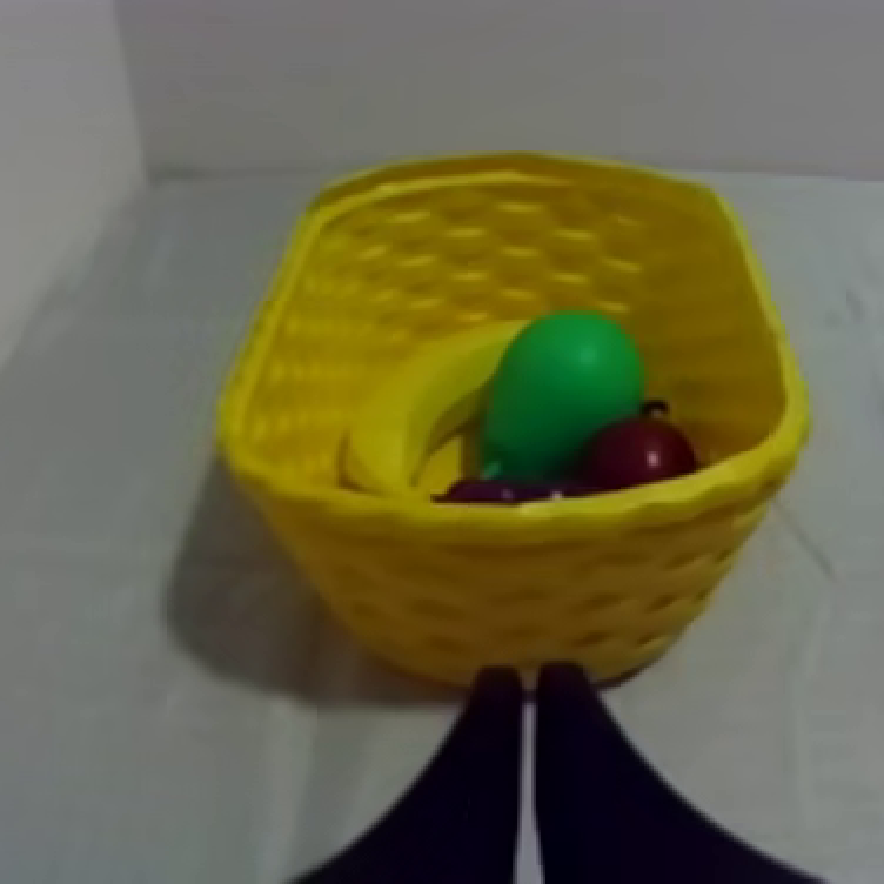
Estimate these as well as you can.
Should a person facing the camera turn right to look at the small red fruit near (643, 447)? No
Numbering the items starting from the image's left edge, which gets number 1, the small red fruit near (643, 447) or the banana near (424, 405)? The banana
